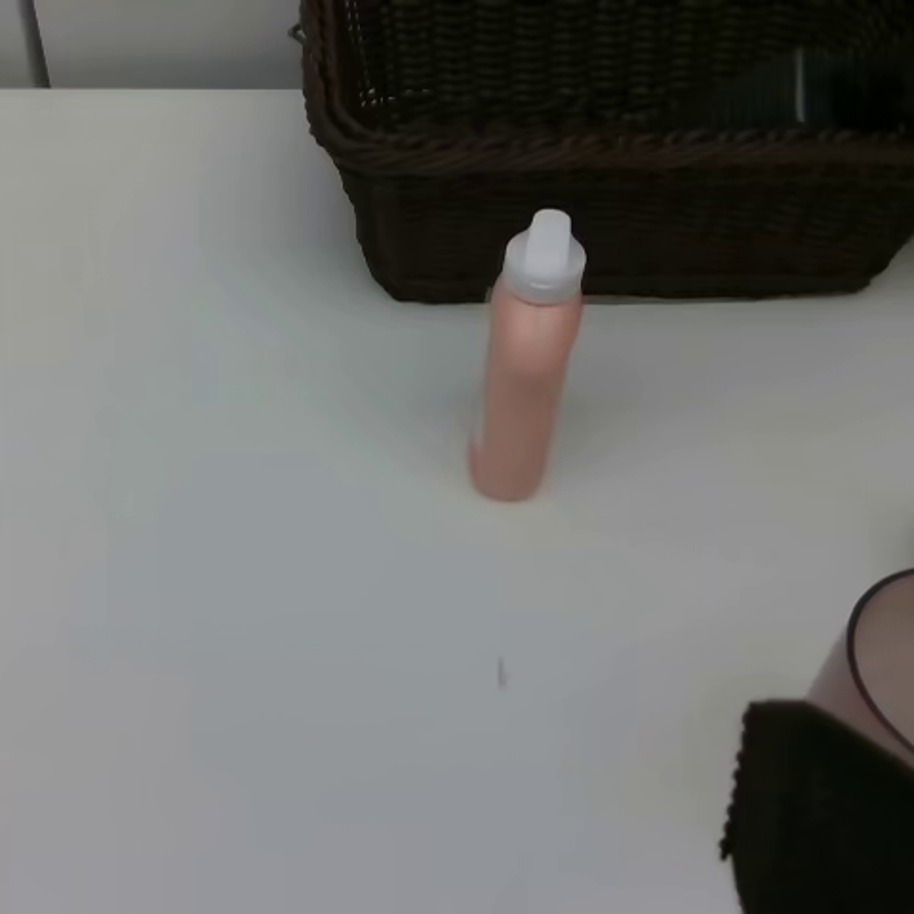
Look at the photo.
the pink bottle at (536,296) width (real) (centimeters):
2.8
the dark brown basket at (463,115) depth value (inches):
24.5
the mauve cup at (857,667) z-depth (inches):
12.5
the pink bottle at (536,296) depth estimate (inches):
15.5
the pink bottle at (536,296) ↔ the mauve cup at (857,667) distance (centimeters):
15.4
